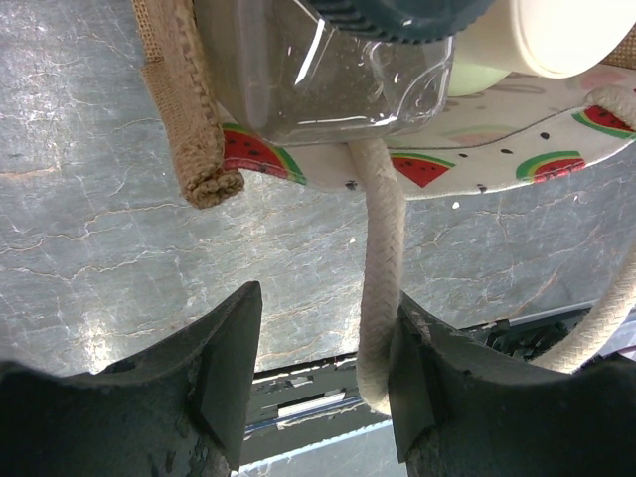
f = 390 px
**Depth reading at the surface at (562, 118) in cm?**
14.9 centimeters.

**Depth reading at the surface at (321, 415) in cm?**
39.3 centimeters.

**Depth reading at the surface at (247, 338) in cm?**
11.9 centimeters.

**Depth reading at the surface at (468, 325) in cm?**
42.6 centimeters.

**Depth reading at the surface at (549, 252) in cm?**
42.0 centimeters.

**Depth reading at the surface at (589, 178) in cm?**
38.4 centimeters.

**Can you tell how far the surface at (293, 397) is from the camera in cm?**
36.6 centimeters.

**need distance the surface at (293, 397) to the surface at (468, 325)
Give it in cm.**
20.5 centimeters.

